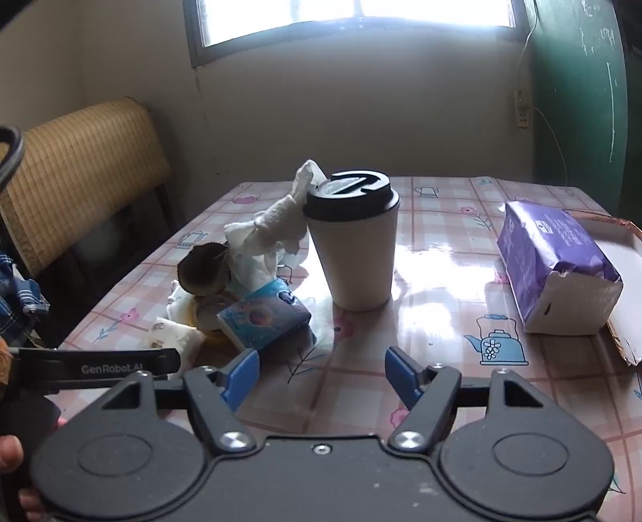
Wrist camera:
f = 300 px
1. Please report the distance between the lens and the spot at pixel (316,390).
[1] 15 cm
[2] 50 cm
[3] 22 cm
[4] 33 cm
3
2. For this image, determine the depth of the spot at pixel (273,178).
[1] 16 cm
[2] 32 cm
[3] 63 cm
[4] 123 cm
4
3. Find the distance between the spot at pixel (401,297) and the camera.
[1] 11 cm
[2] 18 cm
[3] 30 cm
3
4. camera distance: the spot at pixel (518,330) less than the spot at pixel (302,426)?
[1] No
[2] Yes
1
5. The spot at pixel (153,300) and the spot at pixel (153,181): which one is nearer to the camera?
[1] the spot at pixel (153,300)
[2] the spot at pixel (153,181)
1
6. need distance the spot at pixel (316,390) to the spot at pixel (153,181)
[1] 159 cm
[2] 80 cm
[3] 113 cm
3
